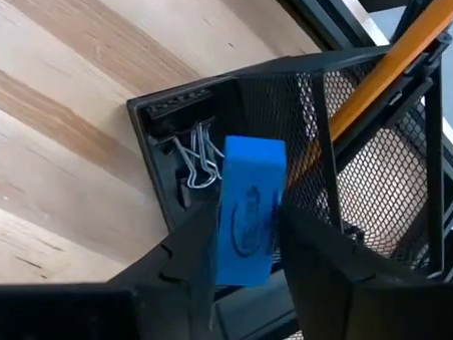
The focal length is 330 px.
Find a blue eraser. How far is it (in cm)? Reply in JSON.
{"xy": [253, 184], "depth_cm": 10.4}
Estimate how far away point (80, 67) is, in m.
0.166
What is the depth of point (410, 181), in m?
0.268
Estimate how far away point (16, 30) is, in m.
0.152
